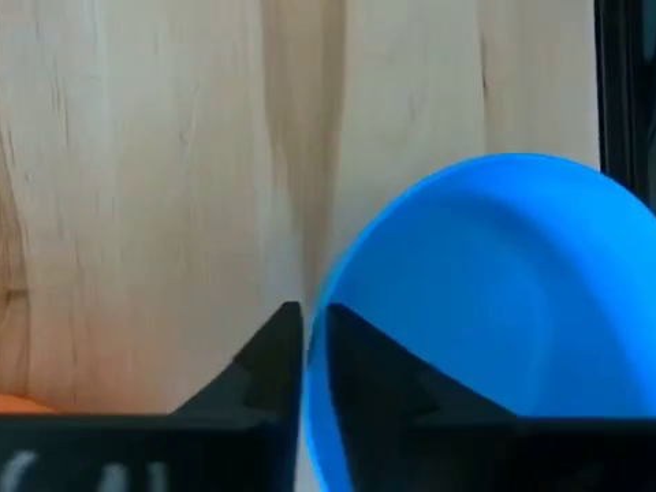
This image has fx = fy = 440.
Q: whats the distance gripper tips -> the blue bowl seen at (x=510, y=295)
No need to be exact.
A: 6 centimetres, roughly.
